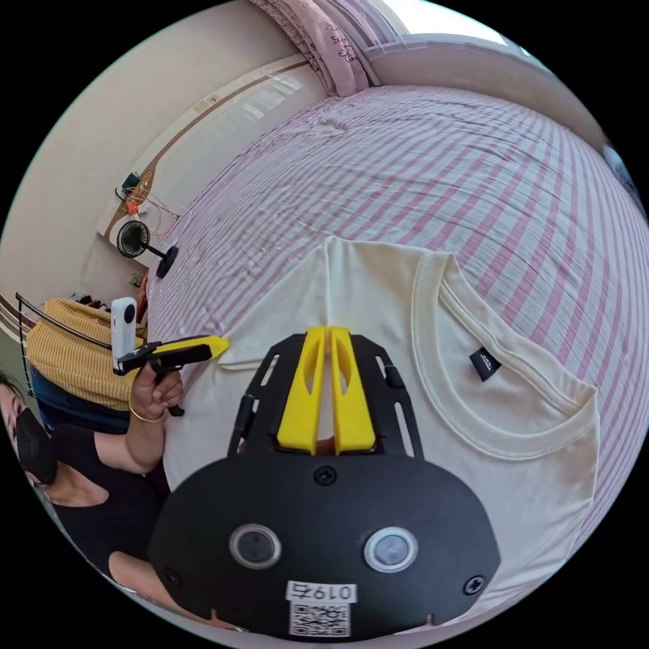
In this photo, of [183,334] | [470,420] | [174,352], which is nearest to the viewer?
[470,420]

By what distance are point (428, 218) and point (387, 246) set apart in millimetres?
100

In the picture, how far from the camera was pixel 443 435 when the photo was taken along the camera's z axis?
15.0 cm

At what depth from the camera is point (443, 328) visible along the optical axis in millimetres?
180

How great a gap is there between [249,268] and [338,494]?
0.451 m

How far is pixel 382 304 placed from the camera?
0.224 meters

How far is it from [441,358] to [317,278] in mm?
205

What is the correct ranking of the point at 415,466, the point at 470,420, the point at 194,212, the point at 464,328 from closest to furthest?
1. the point at 415,466
2. the point at 470,420
3. the point at 464,328
4. the point at 194,212

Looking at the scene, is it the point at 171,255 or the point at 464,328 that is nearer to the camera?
the point at 464,328

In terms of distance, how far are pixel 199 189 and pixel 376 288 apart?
167.2cm

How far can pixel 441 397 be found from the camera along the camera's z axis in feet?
0.538

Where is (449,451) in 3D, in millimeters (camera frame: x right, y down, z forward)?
(122, 121, 141)

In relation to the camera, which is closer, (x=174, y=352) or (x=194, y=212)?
(x=174, y=352)

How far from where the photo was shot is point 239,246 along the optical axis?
46.7 centimetres

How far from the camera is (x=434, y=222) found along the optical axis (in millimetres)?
230

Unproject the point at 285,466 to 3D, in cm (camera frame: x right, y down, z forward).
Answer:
(-1.2, 4.1, 4.7)

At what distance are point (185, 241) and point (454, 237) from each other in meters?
1.182

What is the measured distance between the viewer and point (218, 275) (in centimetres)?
46.5

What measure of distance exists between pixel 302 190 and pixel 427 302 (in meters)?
0.451

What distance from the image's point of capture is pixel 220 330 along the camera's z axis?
381mm

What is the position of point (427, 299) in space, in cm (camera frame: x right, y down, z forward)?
(11.0, -3.3, 19.0)

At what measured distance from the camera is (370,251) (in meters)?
0.250

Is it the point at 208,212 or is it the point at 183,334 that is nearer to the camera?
the point at 183,334
